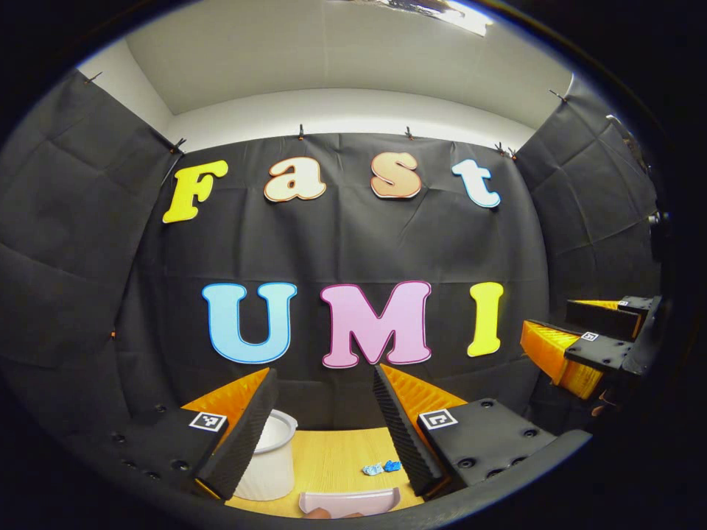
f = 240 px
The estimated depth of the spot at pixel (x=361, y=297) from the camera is seventy centimetres.
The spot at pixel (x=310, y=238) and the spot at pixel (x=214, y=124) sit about one hundred sixty-four centimetres from each other.
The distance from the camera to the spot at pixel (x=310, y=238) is seventy-one centimetres.
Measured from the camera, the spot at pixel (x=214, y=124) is one hundred thirty-two centimetres away.
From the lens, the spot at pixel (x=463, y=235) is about seventy-seven centimetres away.
